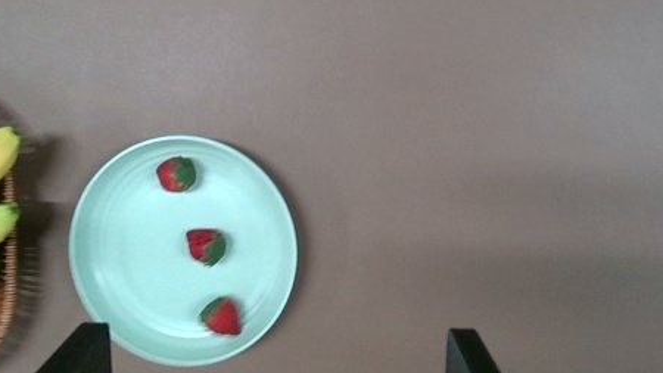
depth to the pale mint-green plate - 51.3 cm
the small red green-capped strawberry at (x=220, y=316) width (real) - 3.2 cm
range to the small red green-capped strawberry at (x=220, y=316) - 48.8 cm
